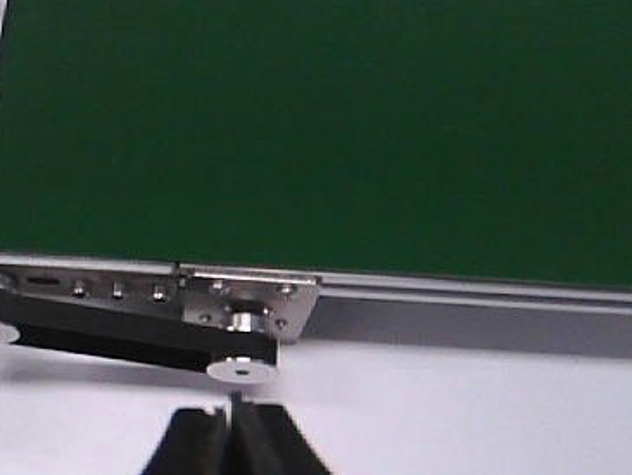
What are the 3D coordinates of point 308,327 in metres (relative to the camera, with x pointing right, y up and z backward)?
(-0.003, -0.039, -0.365)

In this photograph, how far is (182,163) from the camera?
31.3 cm

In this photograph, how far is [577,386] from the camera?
371 mm

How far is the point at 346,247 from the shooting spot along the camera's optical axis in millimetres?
307

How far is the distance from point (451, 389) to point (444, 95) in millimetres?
121

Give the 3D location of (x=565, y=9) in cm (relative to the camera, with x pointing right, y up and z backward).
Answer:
(10.2, 9.4, -36.9)

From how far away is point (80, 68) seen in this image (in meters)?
0.325

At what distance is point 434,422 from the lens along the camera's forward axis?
35.6 cm

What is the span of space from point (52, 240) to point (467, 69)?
0.176 meters

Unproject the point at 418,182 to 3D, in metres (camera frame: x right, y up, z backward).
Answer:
(0.038, 0.021, -0.324)

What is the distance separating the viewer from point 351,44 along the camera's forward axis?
13.70 inches

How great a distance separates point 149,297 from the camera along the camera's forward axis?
0.305 metres

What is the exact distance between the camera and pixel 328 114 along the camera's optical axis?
1.088 ft

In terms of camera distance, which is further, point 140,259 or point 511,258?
point 511,258

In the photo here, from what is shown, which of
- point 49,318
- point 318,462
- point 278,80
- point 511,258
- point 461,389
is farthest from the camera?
point 461,389

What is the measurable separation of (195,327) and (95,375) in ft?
0.220

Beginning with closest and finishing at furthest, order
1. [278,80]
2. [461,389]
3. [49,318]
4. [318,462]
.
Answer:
[318,462] < [49,318] < [278,80] < [461,389]

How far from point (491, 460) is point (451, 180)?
11.7 centimetres

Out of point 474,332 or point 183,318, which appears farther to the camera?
point 474,332

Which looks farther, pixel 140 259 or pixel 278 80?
pixel 278 80

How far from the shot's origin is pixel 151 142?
0.315 m

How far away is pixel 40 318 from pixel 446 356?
0.571ft

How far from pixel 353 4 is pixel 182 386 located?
173 millimetres
